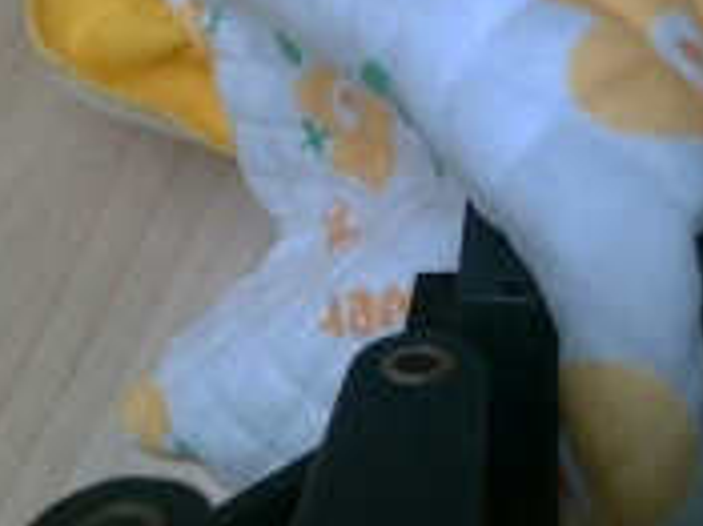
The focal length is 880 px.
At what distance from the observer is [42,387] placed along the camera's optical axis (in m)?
0.218

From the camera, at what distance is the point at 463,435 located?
0.066 metres

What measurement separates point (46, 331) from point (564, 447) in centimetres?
16.3

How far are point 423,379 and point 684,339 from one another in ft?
0.084

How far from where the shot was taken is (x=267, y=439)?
0.115 metres

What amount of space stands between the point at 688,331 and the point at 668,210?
0.039 feet

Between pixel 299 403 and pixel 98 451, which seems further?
pixel 98 451

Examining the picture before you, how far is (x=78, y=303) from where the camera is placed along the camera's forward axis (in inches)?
8.60

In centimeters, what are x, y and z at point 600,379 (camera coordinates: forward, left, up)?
(7.9, -2.3, -1.1)

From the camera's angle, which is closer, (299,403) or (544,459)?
(544,459)

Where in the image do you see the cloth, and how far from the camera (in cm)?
(524, 74), 8.5 cm

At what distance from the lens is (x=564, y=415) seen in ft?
0.269

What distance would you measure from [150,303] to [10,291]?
1.33 inches

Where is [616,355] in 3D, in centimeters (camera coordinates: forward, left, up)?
(7.9, -2.5, -0.9)

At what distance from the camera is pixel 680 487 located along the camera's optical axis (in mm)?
76

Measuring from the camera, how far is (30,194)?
223mm

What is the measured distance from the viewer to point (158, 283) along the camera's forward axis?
0.215 meters
